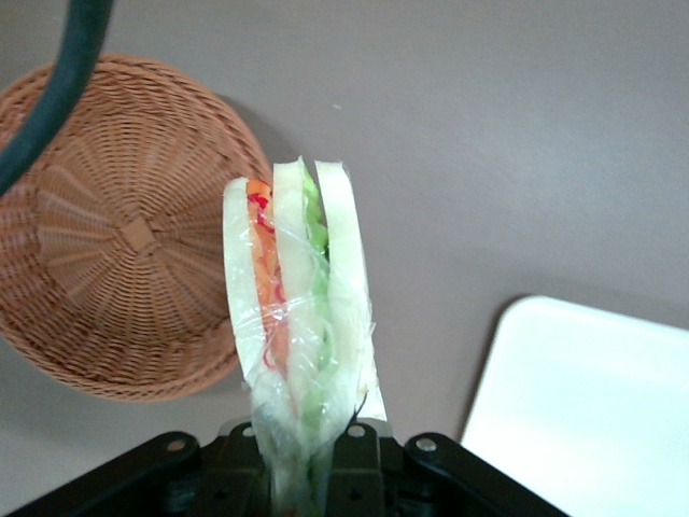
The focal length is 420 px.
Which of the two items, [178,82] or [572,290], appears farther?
[572,290]

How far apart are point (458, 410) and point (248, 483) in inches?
14.13

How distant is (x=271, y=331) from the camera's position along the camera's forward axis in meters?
0.125

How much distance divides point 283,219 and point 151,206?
289 millimetres

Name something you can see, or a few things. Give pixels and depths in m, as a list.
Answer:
- basket (118, 237): 0.386 m

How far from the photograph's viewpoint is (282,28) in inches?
14.04

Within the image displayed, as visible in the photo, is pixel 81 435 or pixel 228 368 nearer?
pixel 228 368

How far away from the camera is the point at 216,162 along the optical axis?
0.368 meters

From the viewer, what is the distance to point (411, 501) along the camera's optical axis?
4.16 inches

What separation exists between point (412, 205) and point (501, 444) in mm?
248

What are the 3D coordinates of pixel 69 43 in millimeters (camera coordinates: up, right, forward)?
(72, -91, 135)

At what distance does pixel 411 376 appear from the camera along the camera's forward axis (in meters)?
0.406

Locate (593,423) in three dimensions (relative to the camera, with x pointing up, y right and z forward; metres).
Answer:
(-0.153, 0.235, 0.396)

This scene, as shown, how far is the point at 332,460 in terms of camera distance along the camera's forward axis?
0.102 m

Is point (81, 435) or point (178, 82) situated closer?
point (178, 82)

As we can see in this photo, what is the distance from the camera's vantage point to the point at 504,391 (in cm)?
39.6

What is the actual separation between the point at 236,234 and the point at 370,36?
28.8 centimetres

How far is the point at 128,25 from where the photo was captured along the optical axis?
14.43 inches
